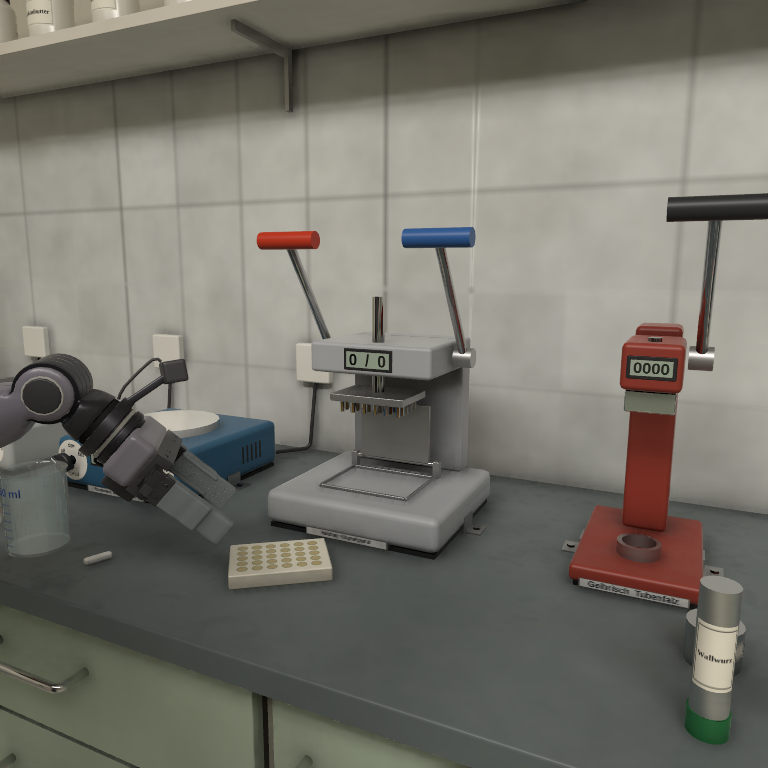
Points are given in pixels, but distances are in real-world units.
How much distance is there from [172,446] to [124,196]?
0.832 metres

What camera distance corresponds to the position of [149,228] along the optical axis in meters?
1.296

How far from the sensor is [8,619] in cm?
73.4

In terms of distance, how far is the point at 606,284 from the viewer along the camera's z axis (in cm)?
93.8

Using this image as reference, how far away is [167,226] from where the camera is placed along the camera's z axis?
1275 millimetres

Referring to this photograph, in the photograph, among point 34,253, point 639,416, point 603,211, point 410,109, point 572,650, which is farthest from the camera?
point 34,253

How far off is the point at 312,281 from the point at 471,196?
12.66 inches

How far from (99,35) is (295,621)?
0.965 metres

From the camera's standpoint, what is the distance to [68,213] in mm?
1388

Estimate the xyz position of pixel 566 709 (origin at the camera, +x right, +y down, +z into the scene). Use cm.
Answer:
(14.0, 25.0, 49.5)

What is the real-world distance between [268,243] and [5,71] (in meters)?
0.826

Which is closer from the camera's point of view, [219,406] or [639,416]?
[639,416]

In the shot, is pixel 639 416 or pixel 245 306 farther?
pixel 245 306

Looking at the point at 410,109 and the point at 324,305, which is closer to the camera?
the point at 410,109

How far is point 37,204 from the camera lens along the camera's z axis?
142.5cm

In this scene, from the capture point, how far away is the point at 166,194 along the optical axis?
49.76 inches

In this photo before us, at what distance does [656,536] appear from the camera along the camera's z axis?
2.482 feet

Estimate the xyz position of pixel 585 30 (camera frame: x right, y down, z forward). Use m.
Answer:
(0.281, -0.493, 0.898)

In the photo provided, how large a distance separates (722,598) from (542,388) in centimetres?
57.8

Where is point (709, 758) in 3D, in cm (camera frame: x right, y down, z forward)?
(22.5, 25.9, 44.6)

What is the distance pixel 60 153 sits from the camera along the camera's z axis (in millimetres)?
1370

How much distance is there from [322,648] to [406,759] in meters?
0.113

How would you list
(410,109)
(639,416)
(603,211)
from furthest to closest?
(410,109)
(603,211)
(639,416)
